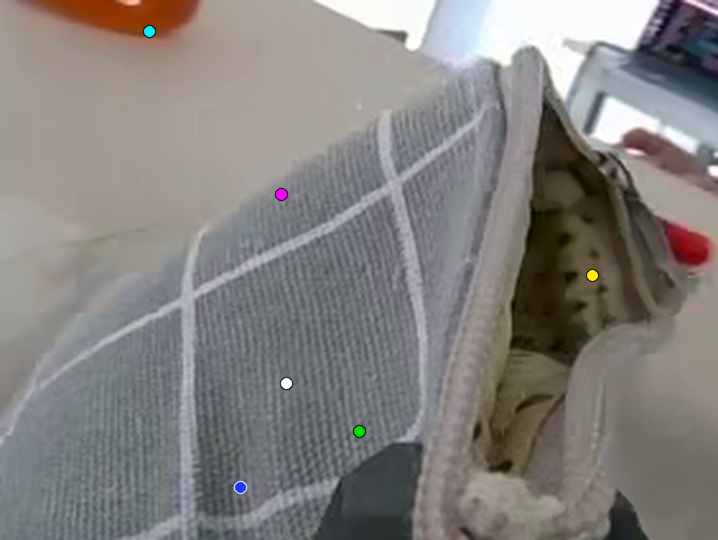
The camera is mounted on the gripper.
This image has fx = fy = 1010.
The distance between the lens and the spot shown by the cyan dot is 556 millimeters.
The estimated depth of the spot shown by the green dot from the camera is 113 millimeters.
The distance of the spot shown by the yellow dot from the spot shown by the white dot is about 41 millimeters.
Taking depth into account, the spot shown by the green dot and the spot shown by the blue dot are 17 millimeters apart.
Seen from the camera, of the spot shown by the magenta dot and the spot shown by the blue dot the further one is the spot shown by the magenta dot.
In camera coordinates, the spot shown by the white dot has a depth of 126 millimeters.
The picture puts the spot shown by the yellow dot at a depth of 128 millimeters.
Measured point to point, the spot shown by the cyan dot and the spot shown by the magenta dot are 417 millimeters apart.
